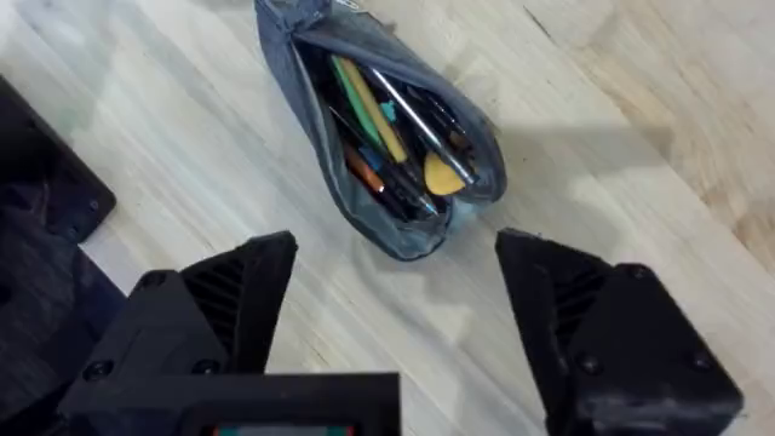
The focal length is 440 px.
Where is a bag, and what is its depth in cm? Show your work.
Pixel: (310, 29)
Edge pixels: (311, 142), (443, 78)
Size in the image = √((443 − 311)² + (142 − 78)²) = 147 px
Physical size ≈ 9.5 cm
Depth = focal length × physical size / size in the image = 440 × 9.5 / 147 = 28.4 cm
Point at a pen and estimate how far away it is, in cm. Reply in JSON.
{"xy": [461, 168], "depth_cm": 33.5}
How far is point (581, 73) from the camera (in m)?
0.34
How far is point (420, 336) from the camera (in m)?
0.40
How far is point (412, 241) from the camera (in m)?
0.33
